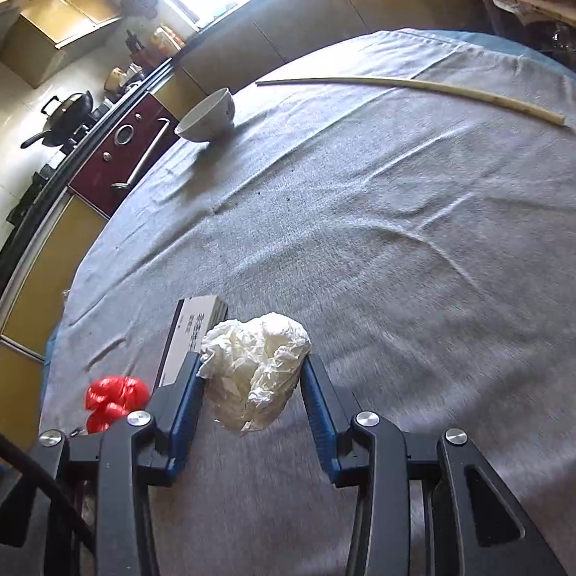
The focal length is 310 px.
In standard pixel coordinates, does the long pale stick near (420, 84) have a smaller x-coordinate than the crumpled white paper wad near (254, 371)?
no
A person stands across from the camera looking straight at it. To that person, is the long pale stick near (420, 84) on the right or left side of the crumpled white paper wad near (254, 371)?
left
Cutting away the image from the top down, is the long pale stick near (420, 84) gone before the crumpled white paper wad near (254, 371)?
yes
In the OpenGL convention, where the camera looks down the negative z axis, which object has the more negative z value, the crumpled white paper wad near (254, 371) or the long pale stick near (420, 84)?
the long pale stick
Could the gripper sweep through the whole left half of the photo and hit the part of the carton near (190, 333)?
yes
